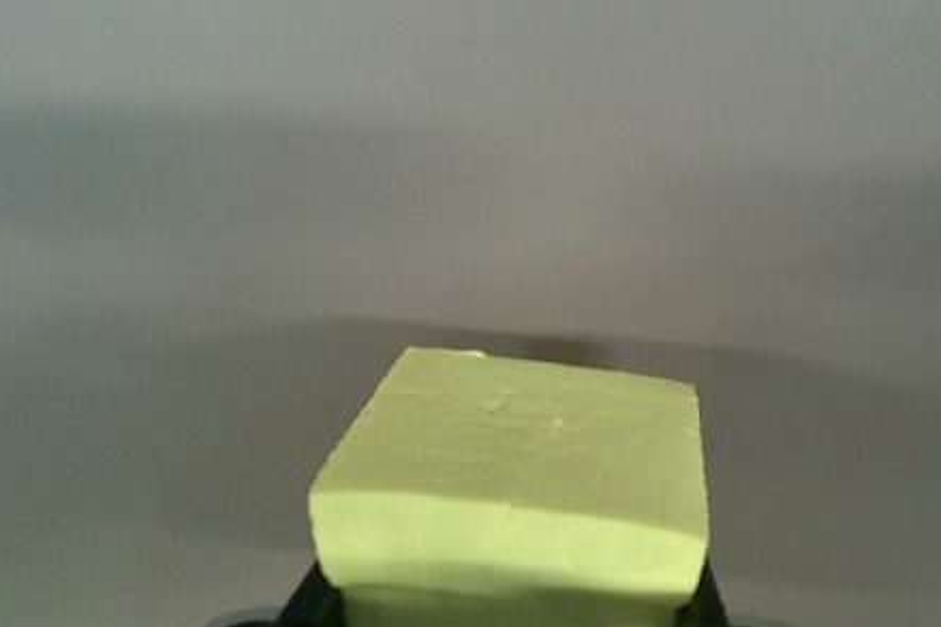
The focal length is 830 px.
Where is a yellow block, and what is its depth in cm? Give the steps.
Position in the image: (512, 521)
Opposite edges: (324, 568), (700, 568)
Apparent size = 700 − 324 = 376 px
Real size ≈ 6.0 cm
Depth = focal length × real size ÷ apparent size = 830 × 6.0 ÷ 376 = 13.2 cm
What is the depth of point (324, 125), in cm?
20.6
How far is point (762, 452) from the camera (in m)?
0.230
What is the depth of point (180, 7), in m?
0.198
